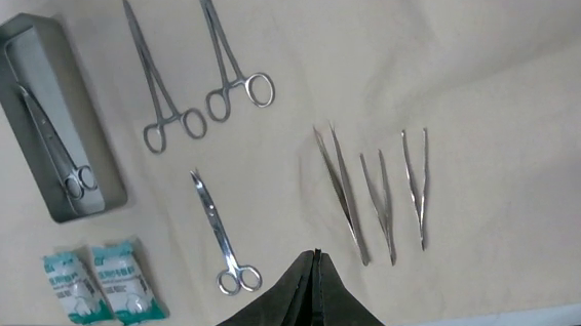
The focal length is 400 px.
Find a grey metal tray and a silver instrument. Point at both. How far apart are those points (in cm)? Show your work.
Grey metal tray: pixel (31, 50), depth ≈ 41.4 cm
Silver instrument: pixel (234, 271), depth ≈ 41.8 cm
Difference in the image plane ≈ 31.2 cm
Depth difference = 41.8 - 41.4 = 0.4 cm
Straight-line distance = √(difference in the image plane² + depth difference²) = √(31.2² + 0.4²) = 31.2 cm
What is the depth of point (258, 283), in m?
0.410
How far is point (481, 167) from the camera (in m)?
0.313
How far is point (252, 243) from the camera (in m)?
0.400
